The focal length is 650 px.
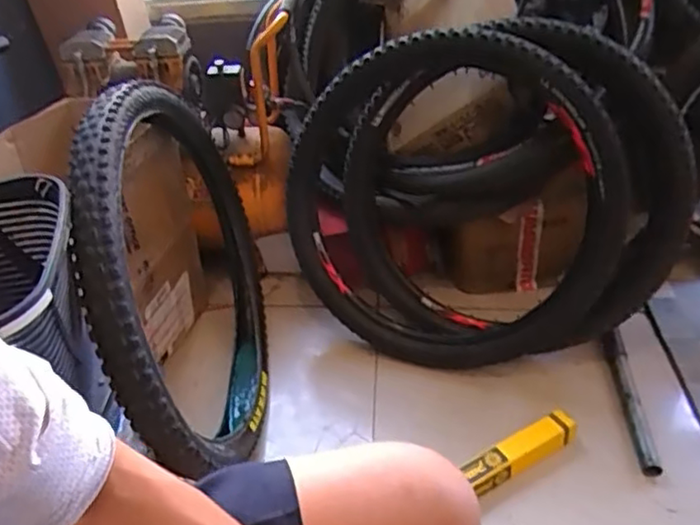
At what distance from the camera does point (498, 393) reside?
4.336 ft

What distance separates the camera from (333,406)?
4.399ft

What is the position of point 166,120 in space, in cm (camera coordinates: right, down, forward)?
(-34.7, -26.8, 120.4)

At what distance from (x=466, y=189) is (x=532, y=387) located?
1.409ft

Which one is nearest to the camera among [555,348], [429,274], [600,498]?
[600,498]

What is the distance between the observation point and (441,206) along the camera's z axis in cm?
141.2

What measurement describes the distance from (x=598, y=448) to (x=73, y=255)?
38.26 inches

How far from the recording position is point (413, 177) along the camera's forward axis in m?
1.406

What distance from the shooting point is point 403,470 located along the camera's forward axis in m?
0.528

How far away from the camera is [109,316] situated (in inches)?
31.18

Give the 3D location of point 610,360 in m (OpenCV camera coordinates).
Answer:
(0.516, 0.194, 1.320)

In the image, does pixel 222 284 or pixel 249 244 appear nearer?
pixel 249 244

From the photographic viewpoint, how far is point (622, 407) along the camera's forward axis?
1274 millimetres

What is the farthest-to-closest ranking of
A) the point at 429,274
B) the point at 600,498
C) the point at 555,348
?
the point at 429,274, the point at 555,348, the point at 600,498

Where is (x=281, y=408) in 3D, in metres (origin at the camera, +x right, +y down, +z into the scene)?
(-0.144, 0.304, 1.343)

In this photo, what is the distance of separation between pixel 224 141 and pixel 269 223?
0.692 ft

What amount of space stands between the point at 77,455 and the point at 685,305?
1425 mm

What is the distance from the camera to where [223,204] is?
1.377 m

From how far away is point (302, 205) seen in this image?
1.501 meters

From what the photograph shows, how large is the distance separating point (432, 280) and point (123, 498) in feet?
4.095

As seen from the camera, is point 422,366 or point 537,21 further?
point 422,366

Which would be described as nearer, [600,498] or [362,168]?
[600,498]

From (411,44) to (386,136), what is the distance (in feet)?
0.766
